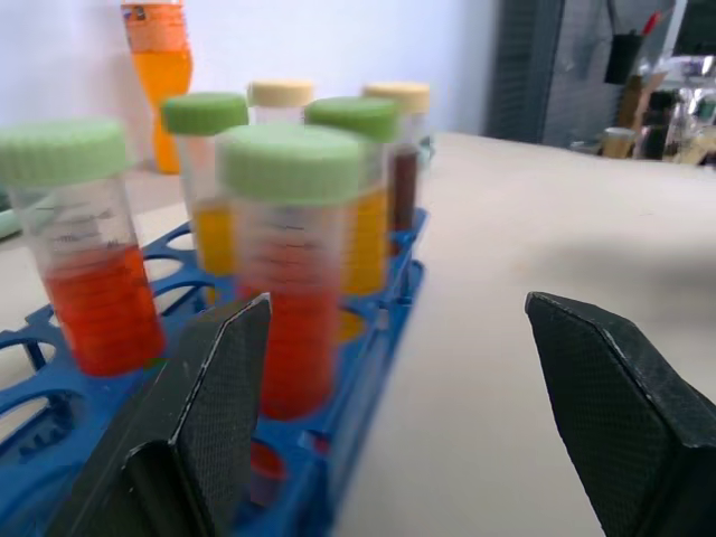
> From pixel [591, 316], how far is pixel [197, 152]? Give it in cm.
15.4 centimeters
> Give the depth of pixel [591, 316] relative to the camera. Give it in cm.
8.0 centimeters
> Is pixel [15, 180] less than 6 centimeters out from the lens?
No
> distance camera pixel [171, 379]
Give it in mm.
64 millimeters
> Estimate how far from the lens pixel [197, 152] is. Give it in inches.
6.9 inches
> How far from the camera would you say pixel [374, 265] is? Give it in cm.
18.0 centimeters
